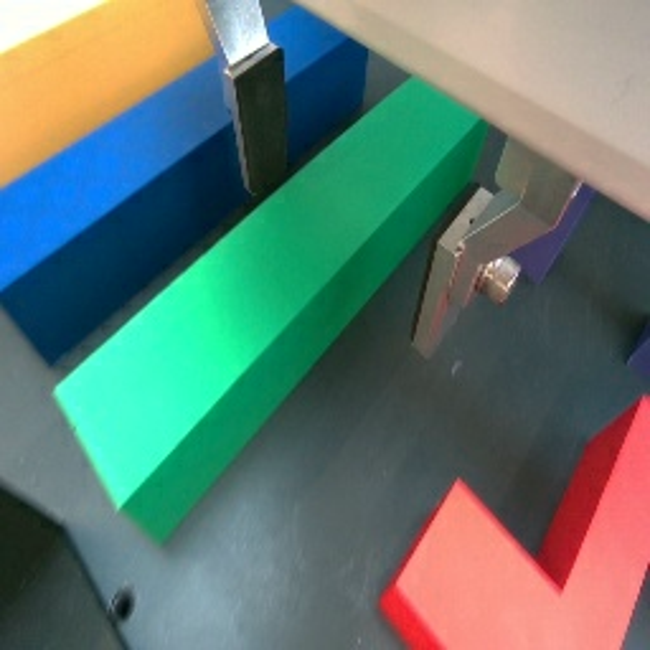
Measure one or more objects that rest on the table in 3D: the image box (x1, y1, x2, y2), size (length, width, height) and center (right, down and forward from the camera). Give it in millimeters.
- green rectangular block: [56, 79, 485, 541], [185, 38, 36], [-3, -18, 162] mm

